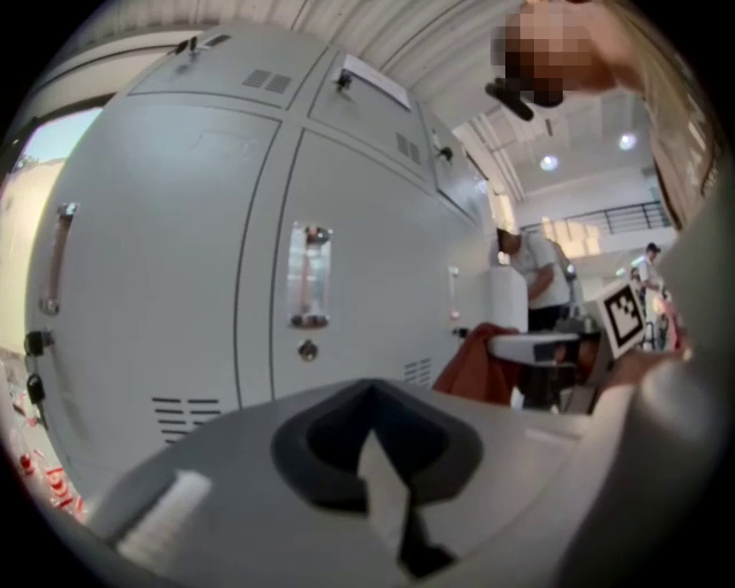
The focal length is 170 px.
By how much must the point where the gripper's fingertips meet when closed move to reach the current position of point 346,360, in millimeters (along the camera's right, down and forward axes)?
(-35, 21, 77)

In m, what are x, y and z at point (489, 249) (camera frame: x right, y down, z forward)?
(0.458, -0.172, 0.575)

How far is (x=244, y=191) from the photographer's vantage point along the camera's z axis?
0.133 m

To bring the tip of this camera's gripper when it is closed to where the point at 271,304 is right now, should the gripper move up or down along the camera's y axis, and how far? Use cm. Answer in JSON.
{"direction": "up", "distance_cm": 4.4}

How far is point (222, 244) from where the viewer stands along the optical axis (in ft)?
0.403

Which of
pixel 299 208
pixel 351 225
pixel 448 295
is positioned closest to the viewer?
pixel 299 208

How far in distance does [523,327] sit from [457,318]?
1.925 feet

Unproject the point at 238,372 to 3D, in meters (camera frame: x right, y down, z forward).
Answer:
(-0.116, 0.069, 0.123)

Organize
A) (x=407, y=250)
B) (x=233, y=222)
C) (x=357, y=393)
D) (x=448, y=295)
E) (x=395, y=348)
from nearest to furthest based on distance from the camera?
(x=357, y=393), (x=233, y=222), (x=395, y=348), (x=407, y=250), (x=448, y=295)

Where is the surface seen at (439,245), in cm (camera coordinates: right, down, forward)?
(13.5, -9.7, 31.8)

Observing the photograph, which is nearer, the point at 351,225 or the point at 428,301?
the point at 351,225

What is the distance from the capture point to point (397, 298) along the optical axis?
0.791 feet

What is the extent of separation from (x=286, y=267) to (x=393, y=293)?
14.1 cm

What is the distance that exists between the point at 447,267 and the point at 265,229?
1.037 ft

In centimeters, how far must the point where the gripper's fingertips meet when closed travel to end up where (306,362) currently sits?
8.9

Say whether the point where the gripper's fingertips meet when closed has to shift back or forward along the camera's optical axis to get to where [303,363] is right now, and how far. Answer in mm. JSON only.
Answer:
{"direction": "forward", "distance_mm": 50}

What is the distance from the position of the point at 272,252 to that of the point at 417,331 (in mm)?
223

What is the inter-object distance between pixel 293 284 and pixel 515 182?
7.121m

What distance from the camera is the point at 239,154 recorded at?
0.416 feet

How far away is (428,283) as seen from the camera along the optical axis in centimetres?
28.7

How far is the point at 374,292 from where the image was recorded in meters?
0.218

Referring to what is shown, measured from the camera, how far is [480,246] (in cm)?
46.9

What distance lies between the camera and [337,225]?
7.58 inches

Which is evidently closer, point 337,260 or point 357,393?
point 357,393

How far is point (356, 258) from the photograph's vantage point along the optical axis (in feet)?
0.673

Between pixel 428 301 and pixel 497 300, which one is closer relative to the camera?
pixel 428 301

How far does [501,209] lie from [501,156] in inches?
66.63
